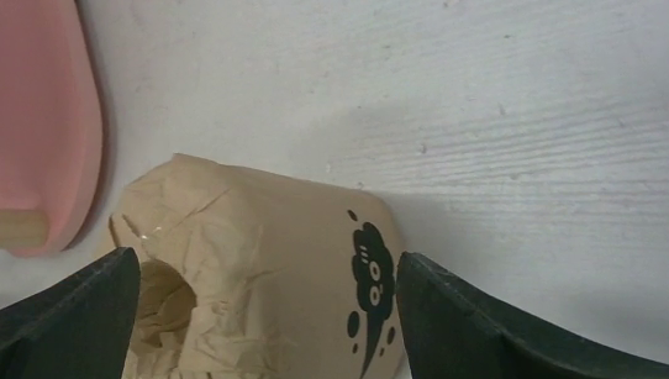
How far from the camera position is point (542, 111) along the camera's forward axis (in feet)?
0.76

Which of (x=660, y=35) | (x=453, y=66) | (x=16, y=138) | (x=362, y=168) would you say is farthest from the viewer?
(x=16, y=138)

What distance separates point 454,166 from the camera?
25.1 centimetres

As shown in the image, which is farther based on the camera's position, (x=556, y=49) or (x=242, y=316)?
(x=556, y=49)

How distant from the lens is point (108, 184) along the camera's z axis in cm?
39.8

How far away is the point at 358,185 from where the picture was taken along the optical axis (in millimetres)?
278

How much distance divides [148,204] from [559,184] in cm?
16.2

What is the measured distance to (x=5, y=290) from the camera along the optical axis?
0.48 meters

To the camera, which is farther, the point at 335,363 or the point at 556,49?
the point at 556,49

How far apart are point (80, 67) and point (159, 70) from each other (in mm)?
71

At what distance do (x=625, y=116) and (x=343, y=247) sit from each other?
0.12m

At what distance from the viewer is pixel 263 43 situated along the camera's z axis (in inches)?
12.62

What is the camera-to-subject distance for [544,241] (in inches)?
9.01

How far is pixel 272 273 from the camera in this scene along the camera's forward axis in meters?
0.17

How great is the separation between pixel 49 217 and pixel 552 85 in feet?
1.17

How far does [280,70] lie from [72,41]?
0.641 ft

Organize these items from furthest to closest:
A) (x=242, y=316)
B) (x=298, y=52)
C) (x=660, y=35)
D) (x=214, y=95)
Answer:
(x=214, y=95)
(x=298, y=52)
(x=660, y=35)
(x=242, y=316)

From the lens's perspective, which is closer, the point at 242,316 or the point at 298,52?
the point at 242,316

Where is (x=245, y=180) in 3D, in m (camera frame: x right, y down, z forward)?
(-0.031, -0.003, 0.183)

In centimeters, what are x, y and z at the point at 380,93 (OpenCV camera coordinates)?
(2.3, -4.8, 27.5)

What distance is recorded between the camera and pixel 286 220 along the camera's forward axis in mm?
183

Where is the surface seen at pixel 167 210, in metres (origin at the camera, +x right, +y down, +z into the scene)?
(-0.058, 0.007, 0.180)

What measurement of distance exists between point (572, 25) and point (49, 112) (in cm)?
36.5
